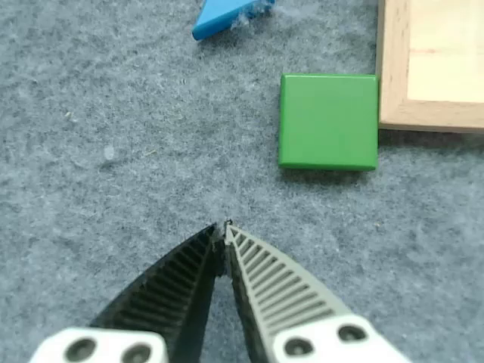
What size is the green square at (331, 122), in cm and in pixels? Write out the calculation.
Actual size ~ 3.5 cm
Edge pixels: (281, 121), (378, 123)
Size in pixels = sqrt((378 - 281)**2 + (123 - 121)**2) = 97 px
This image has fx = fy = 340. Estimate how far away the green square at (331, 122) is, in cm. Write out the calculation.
Distance = focal length * actual size / size in pixels = 340 * 3.5 / 97 = 12.3 cm
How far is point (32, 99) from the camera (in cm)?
14.4
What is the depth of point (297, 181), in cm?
13.3
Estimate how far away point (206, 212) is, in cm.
13.5
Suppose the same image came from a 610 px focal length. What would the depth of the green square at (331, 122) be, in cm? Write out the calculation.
Distance = focal length * actual size / size in pixels = 610 * 3.5 / 97 = 22.0 cm
